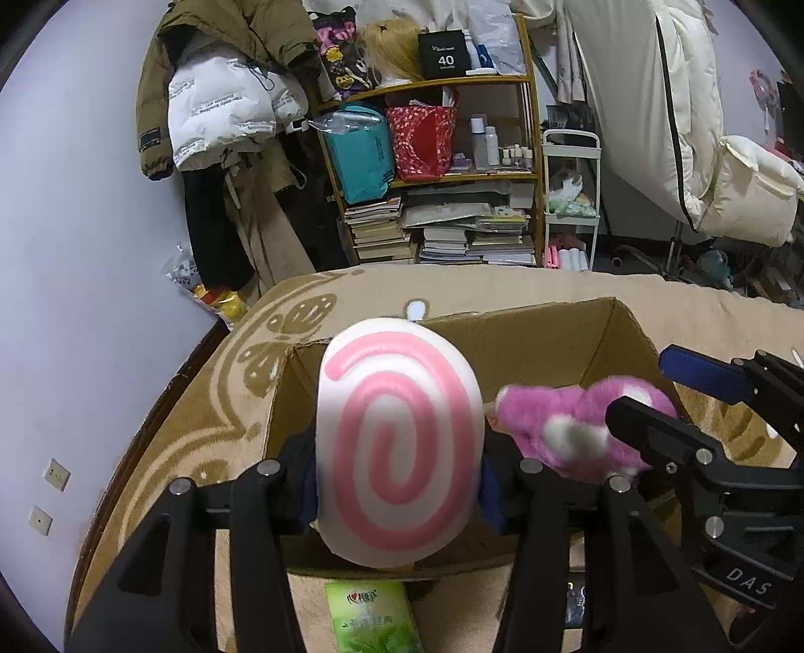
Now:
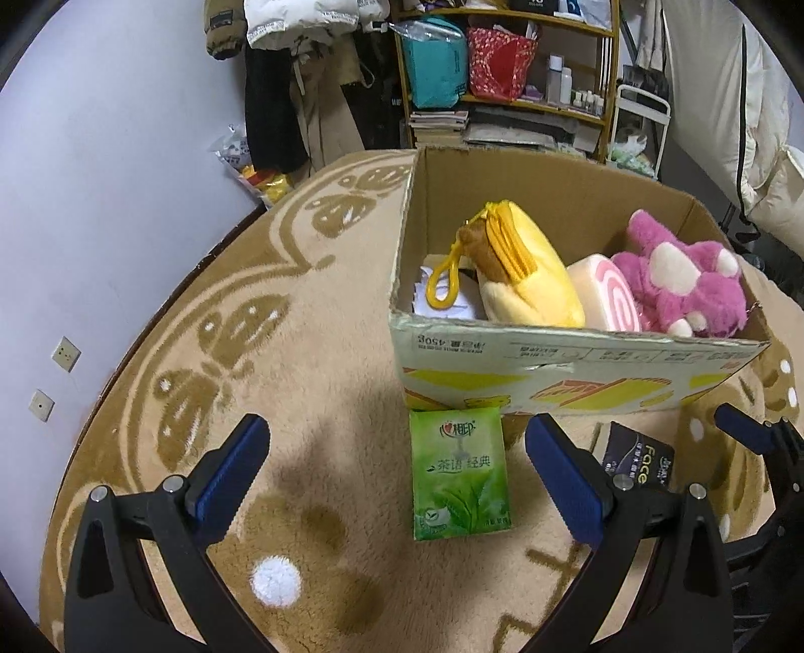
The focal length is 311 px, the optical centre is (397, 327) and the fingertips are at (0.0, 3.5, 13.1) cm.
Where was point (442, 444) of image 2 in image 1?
[351, 608]
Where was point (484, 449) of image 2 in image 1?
[386, 611]
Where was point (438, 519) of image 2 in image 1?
out of view
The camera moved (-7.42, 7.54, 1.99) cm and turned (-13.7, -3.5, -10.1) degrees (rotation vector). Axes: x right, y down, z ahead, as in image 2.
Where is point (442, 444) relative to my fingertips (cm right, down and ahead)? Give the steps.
Match in image 1: (351, 608)
Lens distortion: too large to triangulate
Estimated depth: about 16.0 cm
Right of the camera: about 2.5 cm
Down from the camera: about 6.3 cm
From the fingertips = (right, down, depth) - fingertips = (2.5, 6.3, 16.0) - (0.0, 3.5, 13.1) = (2.5, 2.8, 2.9) cm
Would the fingertips close on that exact spot? no
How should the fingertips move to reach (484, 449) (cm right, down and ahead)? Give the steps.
Match in image 1: (386, 611)
Lens distortion: too large to triangulate
Estimated depth: about 15.7 cm
Right of the camera: about 4.8 cm
Down from the camera: about 6.7 cm
From the fingertips = (right, down, depth) - fingertips = (4.8, 6.7, 15.7) - (0.0, 3.5, 13.1) = (4.8, 3.2, 2.6) cm
Would the fingertips close on that exact spot? no
